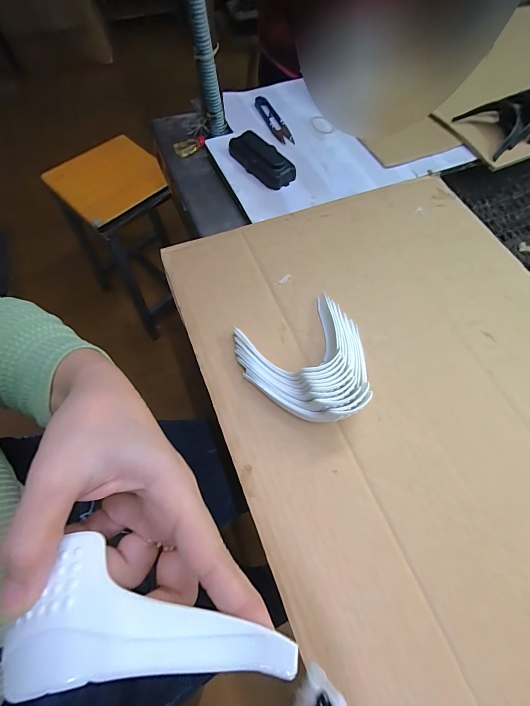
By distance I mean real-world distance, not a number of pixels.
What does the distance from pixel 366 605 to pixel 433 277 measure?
0.315 m

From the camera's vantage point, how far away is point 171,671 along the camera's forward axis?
0.132 metres

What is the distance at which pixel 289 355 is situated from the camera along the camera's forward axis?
0.327 metres

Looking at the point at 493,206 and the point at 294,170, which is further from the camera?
the point at 493,206

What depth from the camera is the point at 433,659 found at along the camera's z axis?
228 millimetres

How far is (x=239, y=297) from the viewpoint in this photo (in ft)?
1.163

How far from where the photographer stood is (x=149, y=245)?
135.8 cm

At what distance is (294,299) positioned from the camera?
352mm

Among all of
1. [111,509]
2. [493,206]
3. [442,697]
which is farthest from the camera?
[493,206]

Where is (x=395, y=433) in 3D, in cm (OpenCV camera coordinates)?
(11.6, 7.1, 29.5)

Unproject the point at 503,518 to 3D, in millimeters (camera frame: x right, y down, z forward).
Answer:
(190, 131, 264)

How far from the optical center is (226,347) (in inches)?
12.95

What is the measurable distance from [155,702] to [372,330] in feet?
1.508

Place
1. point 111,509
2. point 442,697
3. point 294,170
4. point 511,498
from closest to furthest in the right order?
point 111,509 < point 442,697 < point 511,498 < point 294,170

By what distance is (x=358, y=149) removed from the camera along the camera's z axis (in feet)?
1.690

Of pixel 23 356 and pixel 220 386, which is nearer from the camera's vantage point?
pixel 23 356

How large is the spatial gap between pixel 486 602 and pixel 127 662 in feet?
0.807

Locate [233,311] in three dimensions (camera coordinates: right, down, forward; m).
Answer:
(-0.032, -0.045, 0.347)

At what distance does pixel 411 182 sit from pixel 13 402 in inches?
19.77

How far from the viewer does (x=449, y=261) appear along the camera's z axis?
0.378 meters

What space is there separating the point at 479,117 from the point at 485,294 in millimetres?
406

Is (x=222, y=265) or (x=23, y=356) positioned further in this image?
(x=222, y=265)

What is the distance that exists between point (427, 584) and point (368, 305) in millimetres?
245
